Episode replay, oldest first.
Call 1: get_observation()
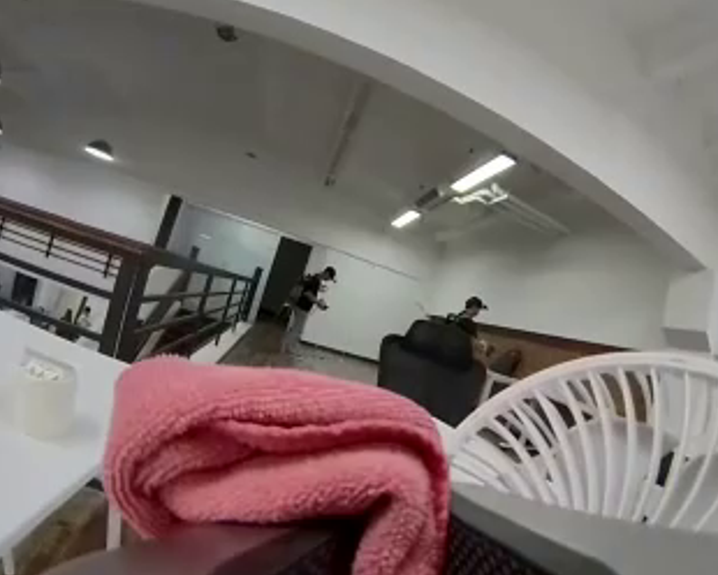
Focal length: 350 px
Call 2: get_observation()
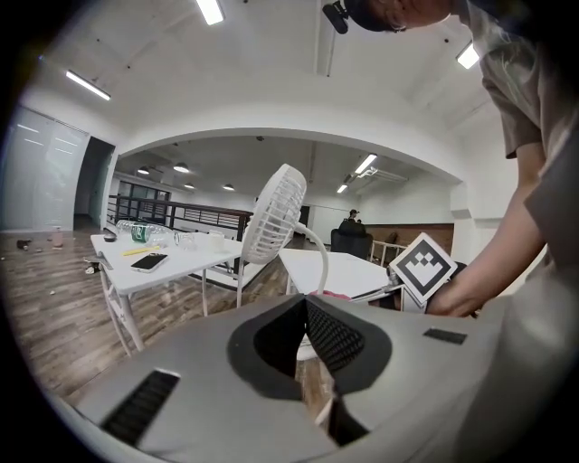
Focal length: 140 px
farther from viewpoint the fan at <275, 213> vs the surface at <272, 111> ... The surface at <272, 111>.
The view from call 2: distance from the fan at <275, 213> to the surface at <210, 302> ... 1.6 meters.
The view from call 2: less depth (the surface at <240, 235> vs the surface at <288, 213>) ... The surface at <288, 213>.
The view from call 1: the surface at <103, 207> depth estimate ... 4.9 meters.
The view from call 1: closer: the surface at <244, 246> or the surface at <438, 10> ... The surface at <438, 10>.
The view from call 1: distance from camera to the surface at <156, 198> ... 5.1 meters.
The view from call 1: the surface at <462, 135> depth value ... 3.8 meters.
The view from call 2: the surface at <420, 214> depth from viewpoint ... 2.8 meters.
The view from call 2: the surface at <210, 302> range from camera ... 1.1 meters.
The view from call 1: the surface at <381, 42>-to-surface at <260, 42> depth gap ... 1.8 meters.
